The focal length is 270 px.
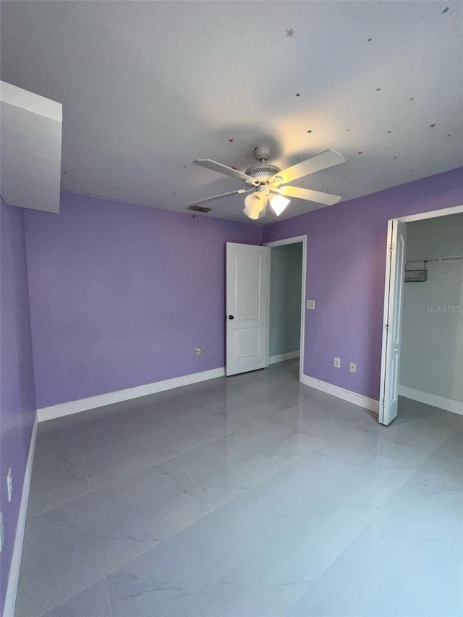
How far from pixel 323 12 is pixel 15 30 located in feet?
3.90

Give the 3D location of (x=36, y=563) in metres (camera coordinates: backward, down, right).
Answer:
(-1.36, 1.29, -0.99)

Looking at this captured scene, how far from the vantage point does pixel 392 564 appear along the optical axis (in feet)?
4.44

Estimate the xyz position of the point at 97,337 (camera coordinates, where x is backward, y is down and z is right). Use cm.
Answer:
(-302, 33, -152)

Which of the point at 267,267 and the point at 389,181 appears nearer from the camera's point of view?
the point at 389,181

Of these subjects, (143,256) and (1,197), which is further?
(143,256)

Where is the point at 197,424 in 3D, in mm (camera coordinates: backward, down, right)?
(-2682, 1170, -345)

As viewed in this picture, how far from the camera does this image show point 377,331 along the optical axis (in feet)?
9.60

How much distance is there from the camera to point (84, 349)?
294 centimetres

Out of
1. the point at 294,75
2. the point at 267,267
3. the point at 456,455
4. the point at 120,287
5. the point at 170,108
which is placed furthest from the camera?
the point at 267,267

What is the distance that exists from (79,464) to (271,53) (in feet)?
9.39

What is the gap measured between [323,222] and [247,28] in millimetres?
2607

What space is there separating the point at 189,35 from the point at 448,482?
9.90 feet

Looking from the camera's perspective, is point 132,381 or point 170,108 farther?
point 132,381

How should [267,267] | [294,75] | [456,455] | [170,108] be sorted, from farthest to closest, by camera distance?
[267,267] > [456,455] > [170,108] > [294,75]

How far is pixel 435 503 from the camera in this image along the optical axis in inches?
67.7

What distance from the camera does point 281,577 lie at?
129 centimetres

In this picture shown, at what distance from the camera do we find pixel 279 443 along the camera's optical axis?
2.37m

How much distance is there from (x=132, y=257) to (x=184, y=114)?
195 centimetres

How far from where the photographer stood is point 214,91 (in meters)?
1.38

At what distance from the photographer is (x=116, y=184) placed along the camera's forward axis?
8.53ft

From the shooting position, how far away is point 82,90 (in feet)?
4.50

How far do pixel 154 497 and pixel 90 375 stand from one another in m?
1.70
